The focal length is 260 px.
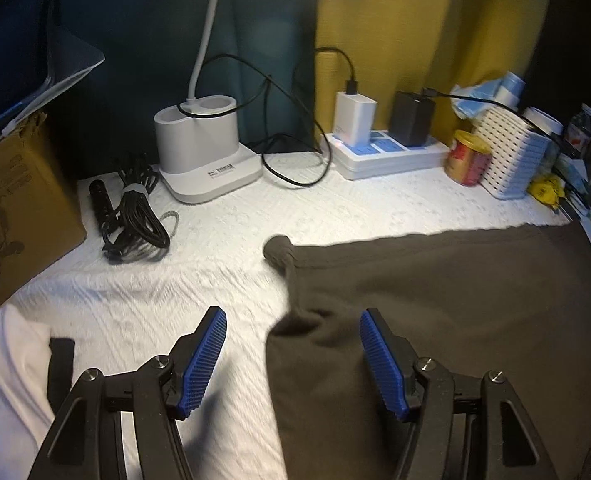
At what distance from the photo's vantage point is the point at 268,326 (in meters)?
0.151

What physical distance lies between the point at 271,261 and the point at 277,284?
0.060 feet

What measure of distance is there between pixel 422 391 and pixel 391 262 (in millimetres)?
127

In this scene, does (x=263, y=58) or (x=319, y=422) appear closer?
(x=319, y=422)

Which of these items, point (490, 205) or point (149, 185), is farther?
point (490, 205)

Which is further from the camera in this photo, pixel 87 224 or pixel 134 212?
pixel 87 224

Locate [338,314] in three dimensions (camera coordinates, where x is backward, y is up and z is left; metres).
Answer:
(-0.149, -0.045, -0.026)

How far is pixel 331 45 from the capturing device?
0.695 feet

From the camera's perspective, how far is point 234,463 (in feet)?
0.303

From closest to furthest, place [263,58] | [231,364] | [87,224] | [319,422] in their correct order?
[319,422] < [231,364] < [87,224] < [263,58]

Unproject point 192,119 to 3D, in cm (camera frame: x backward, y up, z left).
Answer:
(-20.7, 11.4, 9.5)

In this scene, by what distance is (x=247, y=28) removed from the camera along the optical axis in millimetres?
184

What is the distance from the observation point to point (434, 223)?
0.756 feet

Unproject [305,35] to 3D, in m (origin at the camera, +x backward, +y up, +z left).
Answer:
(-0.206, 0.215, -0.011)

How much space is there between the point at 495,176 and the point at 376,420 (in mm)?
335

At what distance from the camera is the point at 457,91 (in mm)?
268

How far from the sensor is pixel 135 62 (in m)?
0.167

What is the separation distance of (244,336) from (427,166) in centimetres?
30.2

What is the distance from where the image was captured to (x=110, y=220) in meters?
0.185

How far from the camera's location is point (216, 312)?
0.107 meters

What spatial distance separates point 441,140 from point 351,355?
35.0 centimetres

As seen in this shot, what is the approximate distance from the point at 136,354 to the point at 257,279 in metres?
0.098

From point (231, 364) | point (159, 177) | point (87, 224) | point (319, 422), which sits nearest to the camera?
point (319, 422)
